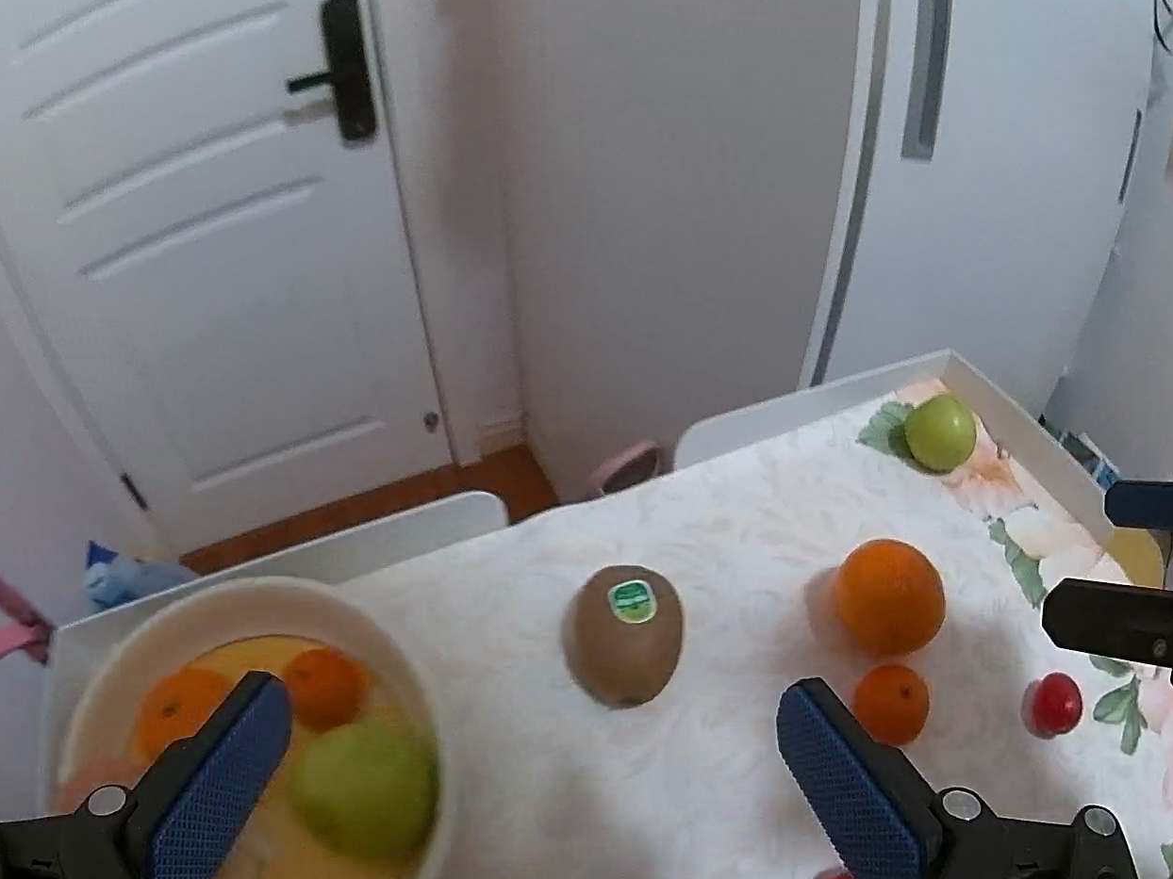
<question>Can you estimate how wide the brown kiwi actually is?</question>
<answer>5.1 centimetres.</answer>
<question>depth of the brown kiwi</question>
<answer>23.2 centimetres.</answer>
<question>What's the range from the camera to the green apple at (942, 428)?</question>
<answer>30.1 centimetres.</answer>
